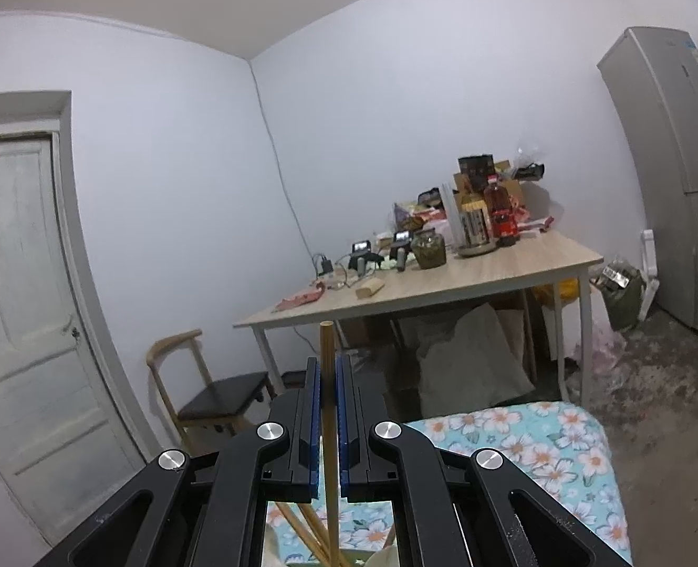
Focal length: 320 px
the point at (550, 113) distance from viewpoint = 61 inches
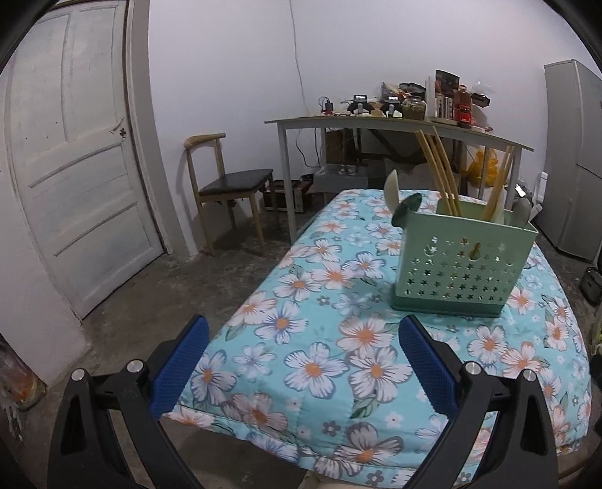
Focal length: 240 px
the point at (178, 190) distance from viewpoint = 47 inches
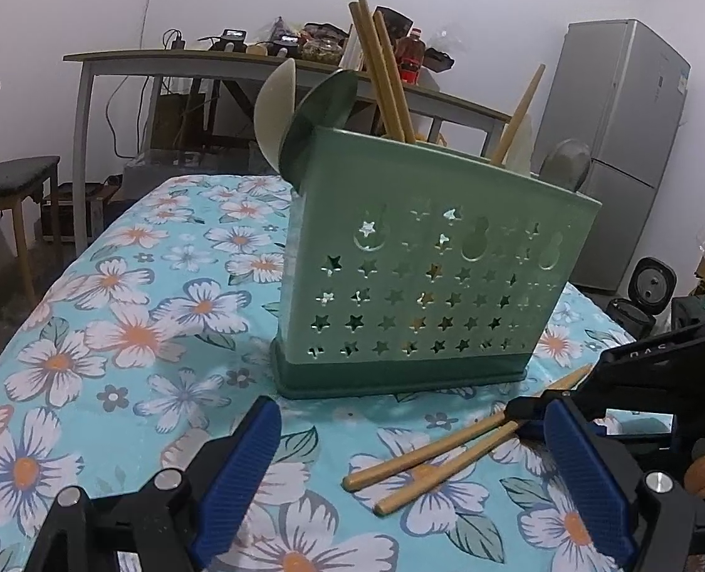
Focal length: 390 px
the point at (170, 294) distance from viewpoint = 10 inches
